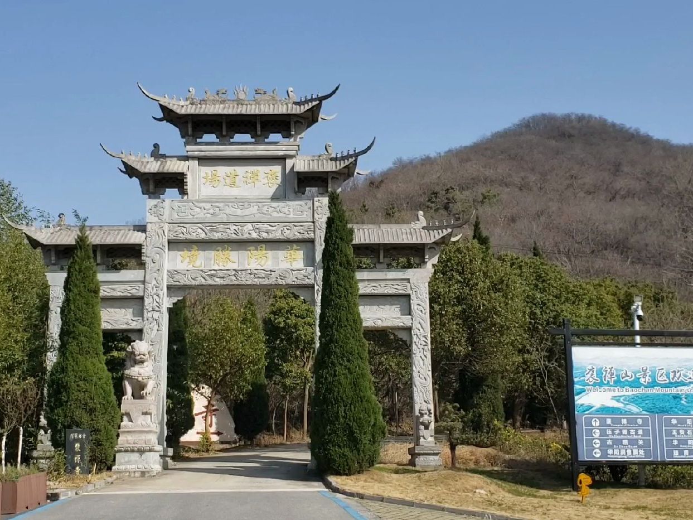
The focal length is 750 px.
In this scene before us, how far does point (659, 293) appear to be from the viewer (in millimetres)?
31165

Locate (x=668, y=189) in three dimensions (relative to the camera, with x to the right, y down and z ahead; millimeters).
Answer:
(19590, -4264, 46477)

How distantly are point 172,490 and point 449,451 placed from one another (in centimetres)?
709

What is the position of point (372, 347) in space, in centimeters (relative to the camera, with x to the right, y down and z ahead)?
(83, 280, 2409)

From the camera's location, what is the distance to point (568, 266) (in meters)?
47.7

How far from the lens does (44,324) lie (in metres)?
16.1

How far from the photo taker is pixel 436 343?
20.6 meters

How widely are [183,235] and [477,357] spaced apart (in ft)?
30.4

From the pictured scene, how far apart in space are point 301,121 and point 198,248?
362cm

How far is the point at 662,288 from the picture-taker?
34.0 m

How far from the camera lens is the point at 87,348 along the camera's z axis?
14.0m

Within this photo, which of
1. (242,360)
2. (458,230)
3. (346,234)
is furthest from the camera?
(458,230)

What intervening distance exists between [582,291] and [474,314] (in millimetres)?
6871

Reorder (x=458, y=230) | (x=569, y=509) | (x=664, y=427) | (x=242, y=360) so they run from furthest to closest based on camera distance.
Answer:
(x=458, y=230) → (x=242, y=360) → (x=664, y=427) → (x=569, y=509)

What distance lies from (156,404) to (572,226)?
5753cm

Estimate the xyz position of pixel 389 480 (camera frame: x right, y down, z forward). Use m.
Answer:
(0.69, 3.54, 12.14)

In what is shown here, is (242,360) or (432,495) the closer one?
(432,495)

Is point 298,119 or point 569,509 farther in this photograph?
point 298,119

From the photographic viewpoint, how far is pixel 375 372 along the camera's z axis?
26.6 m

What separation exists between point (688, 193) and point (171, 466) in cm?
2429

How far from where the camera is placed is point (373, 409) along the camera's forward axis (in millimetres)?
13064

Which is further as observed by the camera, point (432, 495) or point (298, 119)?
point (298, 119)

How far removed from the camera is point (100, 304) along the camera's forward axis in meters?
15.1
